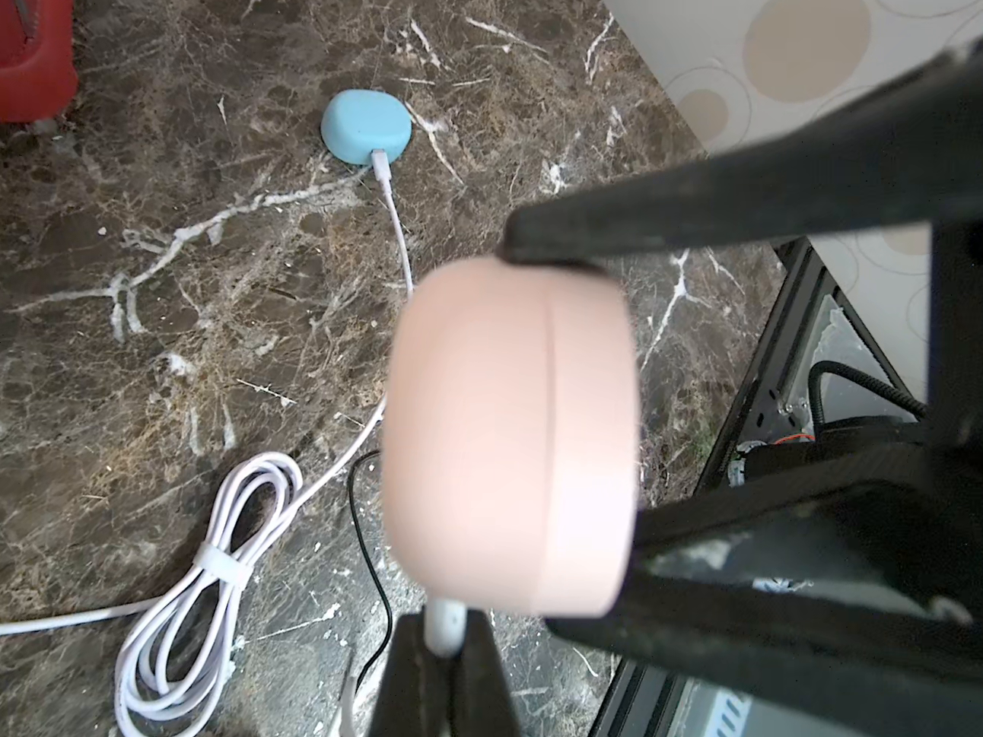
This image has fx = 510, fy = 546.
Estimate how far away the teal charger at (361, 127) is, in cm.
33.4
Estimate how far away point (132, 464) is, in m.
0.257
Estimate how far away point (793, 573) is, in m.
0.086
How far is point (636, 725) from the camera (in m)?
0.359
